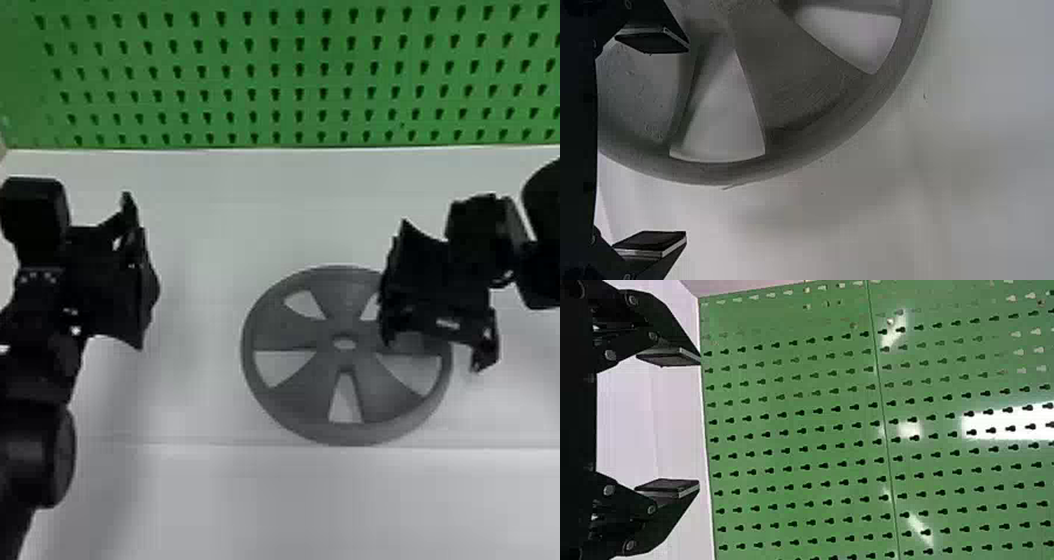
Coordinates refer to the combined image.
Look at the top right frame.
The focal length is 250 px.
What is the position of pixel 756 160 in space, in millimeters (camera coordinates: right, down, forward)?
(-34, 12, 164)

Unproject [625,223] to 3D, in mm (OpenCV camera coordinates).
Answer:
(-155, 69, 211)

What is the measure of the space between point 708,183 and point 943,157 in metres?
0.174

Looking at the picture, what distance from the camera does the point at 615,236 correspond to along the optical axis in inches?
8.32

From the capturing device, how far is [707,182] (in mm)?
166

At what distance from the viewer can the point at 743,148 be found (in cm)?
20.2

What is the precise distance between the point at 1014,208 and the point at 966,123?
0.074 metres

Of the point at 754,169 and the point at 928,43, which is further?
the point at 928,43

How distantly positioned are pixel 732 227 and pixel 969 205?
18.7 cm

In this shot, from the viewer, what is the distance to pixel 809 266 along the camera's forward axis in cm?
19.9

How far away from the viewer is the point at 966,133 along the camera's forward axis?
19.3cm

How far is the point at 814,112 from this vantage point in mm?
189

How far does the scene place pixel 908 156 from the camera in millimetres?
196

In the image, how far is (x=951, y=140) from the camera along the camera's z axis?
19.4 centimetres

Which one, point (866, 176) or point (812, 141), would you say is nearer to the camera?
point (812, 141)

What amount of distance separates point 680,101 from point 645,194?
84 millimetres

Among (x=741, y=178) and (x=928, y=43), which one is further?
(x=928, y=43)
